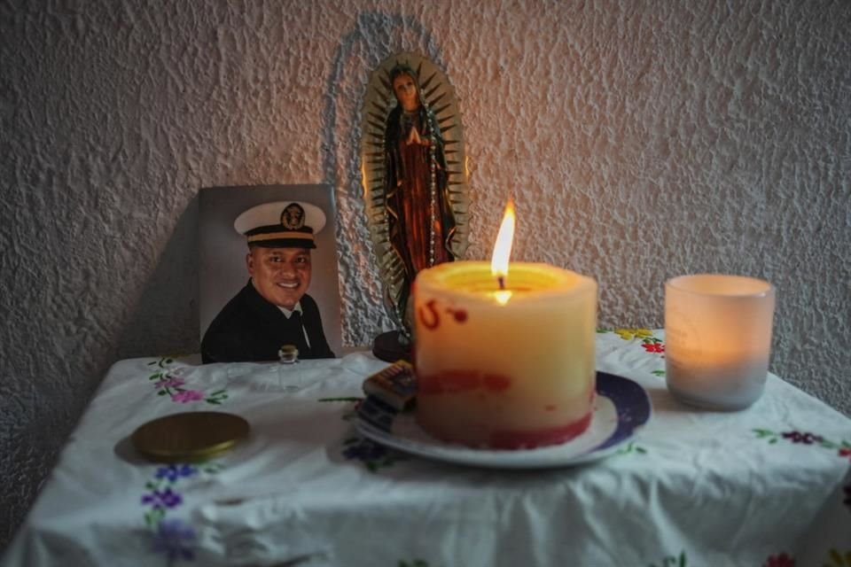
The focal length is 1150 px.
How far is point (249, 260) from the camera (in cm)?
99.6
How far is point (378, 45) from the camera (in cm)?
101.3
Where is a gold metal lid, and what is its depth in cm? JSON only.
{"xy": [189, 436], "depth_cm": 78.2}
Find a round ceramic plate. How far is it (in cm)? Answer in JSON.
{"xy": [580, 449], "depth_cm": 74.4}
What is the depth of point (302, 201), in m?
1.004
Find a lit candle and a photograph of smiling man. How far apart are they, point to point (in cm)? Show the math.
Lit candle: at (504, 350), depth ≈ 73.4 cm
Photograph of smiling man: at (270, 270), depth ≈ 99.6 cm
Offset in the image plane ≈ 19.3 cm
Depth offset = 99.6 - 73.4 = 26.2 cm
Straight-line distance = sqrt(offset in the image plane^2 + depth offset^2) = sqrt(19.3^2 + 26.2^2) = 32.5 cm
